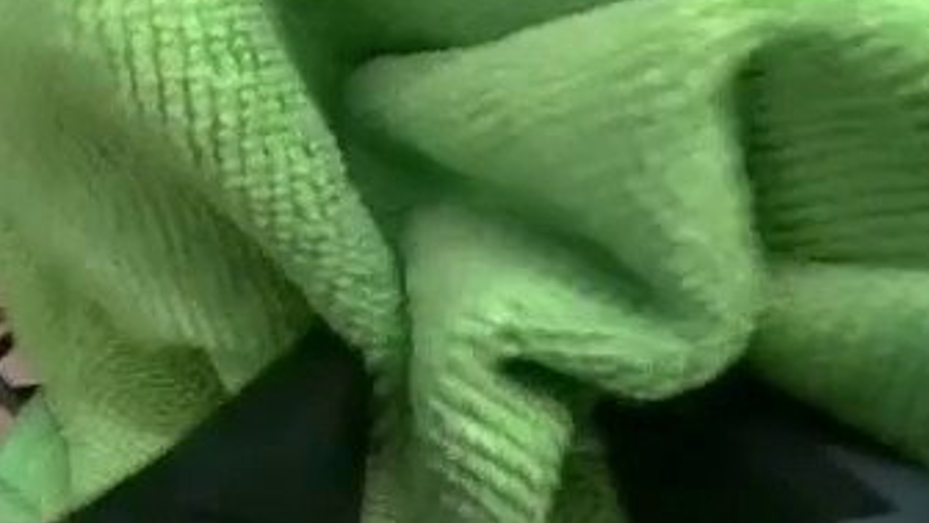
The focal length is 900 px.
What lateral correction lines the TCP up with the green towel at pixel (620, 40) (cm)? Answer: 0.6 cm right.
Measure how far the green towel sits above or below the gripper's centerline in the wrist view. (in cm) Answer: 4.2 cm up.
